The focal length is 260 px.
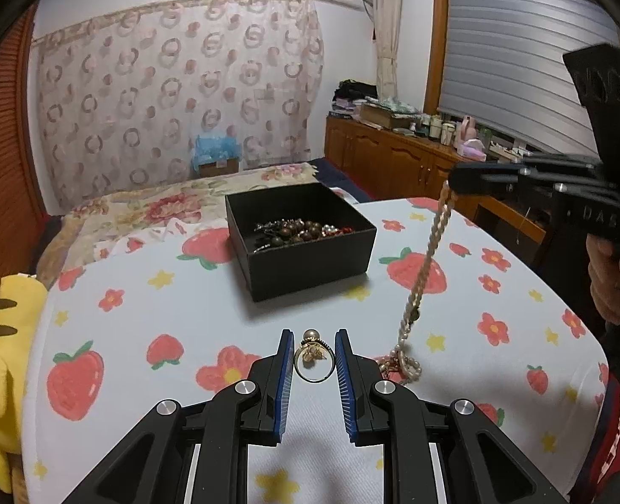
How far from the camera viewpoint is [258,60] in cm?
159.4

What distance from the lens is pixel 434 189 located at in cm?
137.8

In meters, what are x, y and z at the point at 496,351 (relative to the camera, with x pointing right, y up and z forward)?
(0.186, -0.095, 0.197)

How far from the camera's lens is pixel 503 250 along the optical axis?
0.352 metres

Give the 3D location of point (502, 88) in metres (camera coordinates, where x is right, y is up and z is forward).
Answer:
(1.219, 1.090, 1.078)

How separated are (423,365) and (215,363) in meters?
0.171

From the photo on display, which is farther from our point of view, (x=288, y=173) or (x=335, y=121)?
(x=335, y=121)

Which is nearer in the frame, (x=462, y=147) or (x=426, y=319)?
(x=426, y=319)

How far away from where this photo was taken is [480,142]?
1152 millimetres

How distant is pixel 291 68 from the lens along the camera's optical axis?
1.717m

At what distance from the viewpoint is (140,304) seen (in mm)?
223

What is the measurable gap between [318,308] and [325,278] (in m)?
0.035

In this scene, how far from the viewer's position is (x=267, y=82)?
5.665ft

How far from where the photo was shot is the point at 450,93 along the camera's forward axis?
147.5 cm

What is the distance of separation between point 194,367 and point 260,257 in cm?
10.5

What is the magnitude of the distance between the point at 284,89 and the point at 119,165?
1.418 m

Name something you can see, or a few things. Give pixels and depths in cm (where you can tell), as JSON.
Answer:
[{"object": "gold pearl ring", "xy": [314, 360]}, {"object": "desk", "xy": [189, 307], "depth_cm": 22.7}, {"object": "black box", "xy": [301, 239]}, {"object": "pearl necklace", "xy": [422, 281]}]
